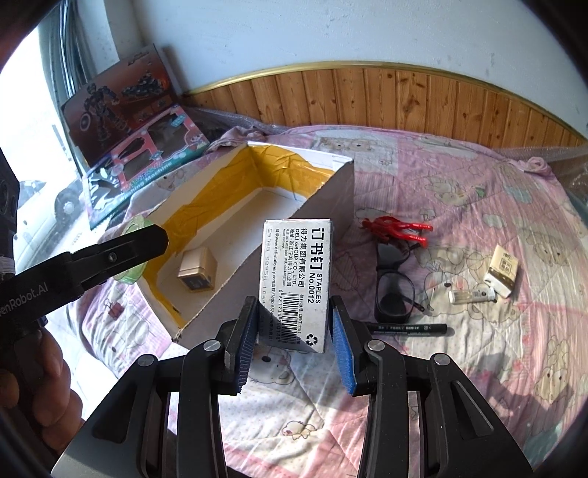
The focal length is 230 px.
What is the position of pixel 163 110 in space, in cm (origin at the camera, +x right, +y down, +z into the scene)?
(-49.2, -51.3, 65.9)

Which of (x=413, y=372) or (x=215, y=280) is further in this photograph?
(x=215, y=280)

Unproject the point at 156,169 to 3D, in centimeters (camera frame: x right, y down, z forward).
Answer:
(-41.7, -23.1, 58.6)

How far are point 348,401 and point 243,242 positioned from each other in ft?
0.988

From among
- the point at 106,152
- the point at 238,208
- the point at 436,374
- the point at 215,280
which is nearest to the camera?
the point at 436,374

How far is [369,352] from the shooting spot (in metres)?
0.074

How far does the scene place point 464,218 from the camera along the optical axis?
334 millimetres

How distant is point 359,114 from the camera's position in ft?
1.924

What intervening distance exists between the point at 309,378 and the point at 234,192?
358 mm

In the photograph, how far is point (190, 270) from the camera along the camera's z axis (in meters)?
0.309

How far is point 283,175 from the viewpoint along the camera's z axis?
0.412m

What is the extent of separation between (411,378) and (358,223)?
33.2cm

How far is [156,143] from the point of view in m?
0.626

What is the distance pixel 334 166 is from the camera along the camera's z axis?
1.049 feet

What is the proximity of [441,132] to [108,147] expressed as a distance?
1156 mm

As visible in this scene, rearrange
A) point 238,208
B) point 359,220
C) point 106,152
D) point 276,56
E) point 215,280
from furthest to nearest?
point 106,152
point 276,56
point 238,208
point 359,220
point 215,280

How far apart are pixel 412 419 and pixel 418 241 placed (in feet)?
0.756

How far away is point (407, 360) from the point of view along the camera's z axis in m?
0.071

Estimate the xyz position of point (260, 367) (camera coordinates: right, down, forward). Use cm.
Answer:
(-3.8, 15.2, 24.6)

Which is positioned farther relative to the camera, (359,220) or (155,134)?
(155,134)

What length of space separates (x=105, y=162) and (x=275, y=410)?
915mm

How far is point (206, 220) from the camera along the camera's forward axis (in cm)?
40.6

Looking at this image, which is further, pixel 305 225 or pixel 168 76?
pixel 168 76
